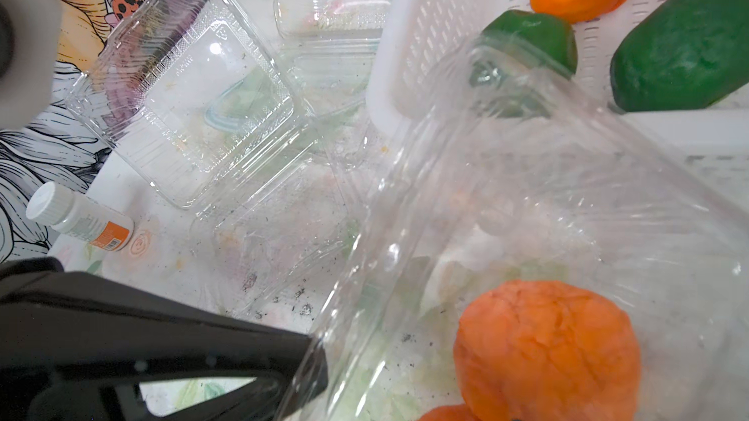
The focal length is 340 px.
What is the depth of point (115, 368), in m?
0.084
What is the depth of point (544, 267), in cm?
22.1
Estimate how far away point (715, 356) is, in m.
0.176
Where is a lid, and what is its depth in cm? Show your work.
Pixel: (51, 202)
Opposite edges: (42, 223), (59, 185)
Apparent size = √((59 - 42)² + (223 - 185)²) = 42 px
Real size ≈ 4.1 cm
Depth = focal length × real size / apparent size = 340 × 4.1 / 42 = 33.2 cm
